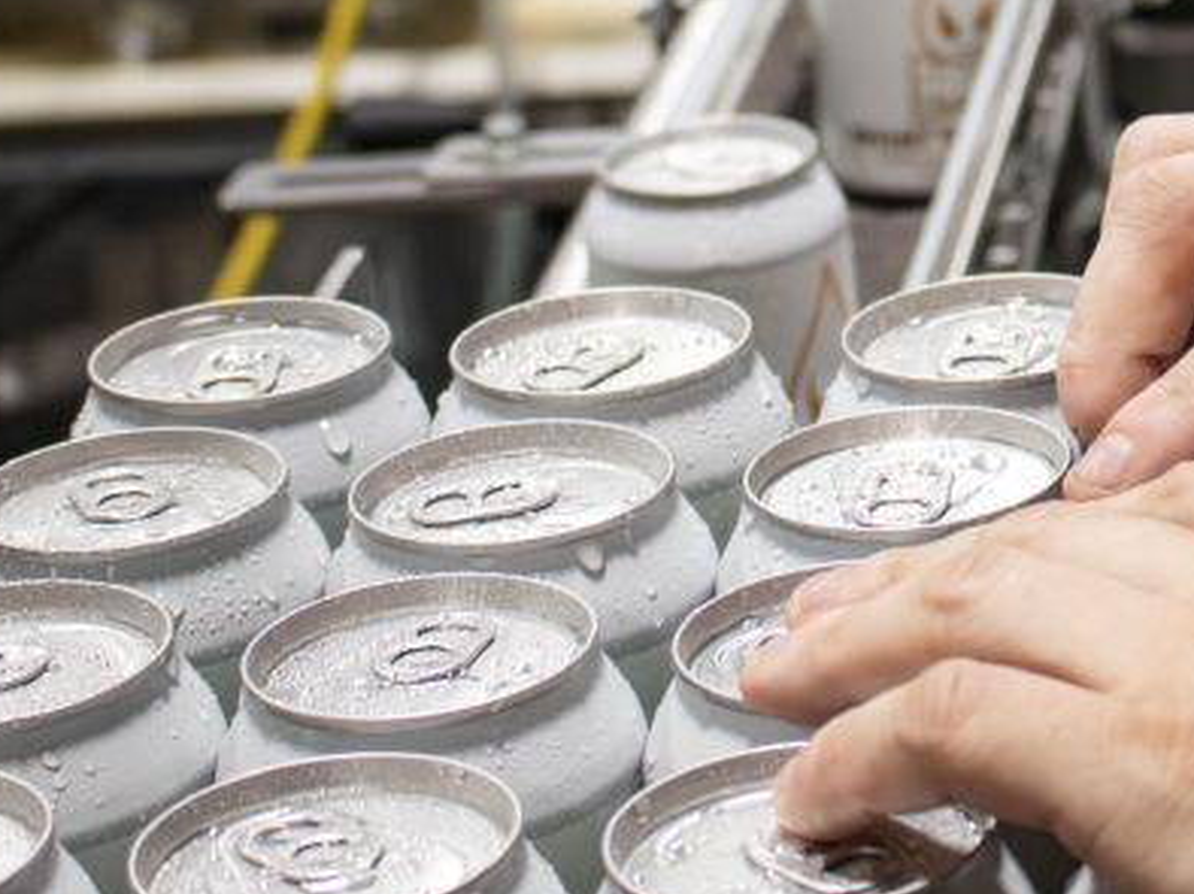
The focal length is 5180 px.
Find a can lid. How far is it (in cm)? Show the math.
Location: (322, 843)
Edge pixels: (128, 880), (519, 813)
Apparent span = sqrt((519 - 128)^2 + (880 - 813)^2) = 397 px
Real span ≈ 5.5 cm
Depth = focal length * real span / apparent span = 5180 * 5.5 / 397 = 71.8 cm
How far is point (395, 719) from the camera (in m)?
0.73
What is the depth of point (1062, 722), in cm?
70.0
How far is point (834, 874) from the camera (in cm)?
71.0
